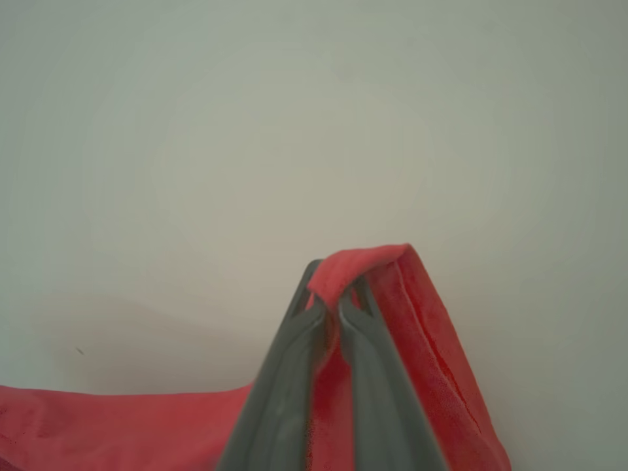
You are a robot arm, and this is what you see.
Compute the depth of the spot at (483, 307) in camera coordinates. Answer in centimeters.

roughly 23.1 centimeters

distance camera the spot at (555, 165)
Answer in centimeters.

roughly 19.1 centimeters

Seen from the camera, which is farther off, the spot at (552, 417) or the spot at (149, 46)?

the spot at (149, 46)

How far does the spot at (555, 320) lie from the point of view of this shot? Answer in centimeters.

roughly 22.0 centimeters

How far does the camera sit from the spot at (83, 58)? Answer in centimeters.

roughly 33.3 centimeters

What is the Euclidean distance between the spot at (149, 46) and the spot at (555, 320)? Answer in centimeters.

roughly 41.4 centimeters

